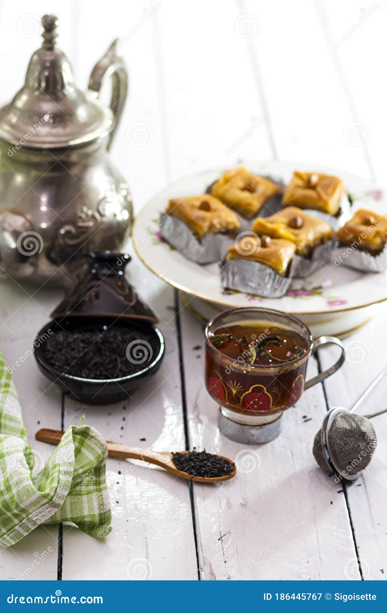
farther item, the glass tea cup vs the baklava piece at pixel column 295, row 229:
baklava piece
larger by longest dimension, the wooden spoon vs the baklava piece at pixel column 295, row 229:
wooden spoon
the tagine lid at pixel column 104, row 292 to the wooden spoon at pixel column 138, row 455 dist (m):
0.132
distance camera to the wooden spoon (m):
0.705
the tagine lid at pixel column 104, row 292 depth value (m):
0.776
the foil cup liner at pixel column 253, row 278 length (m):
0.051
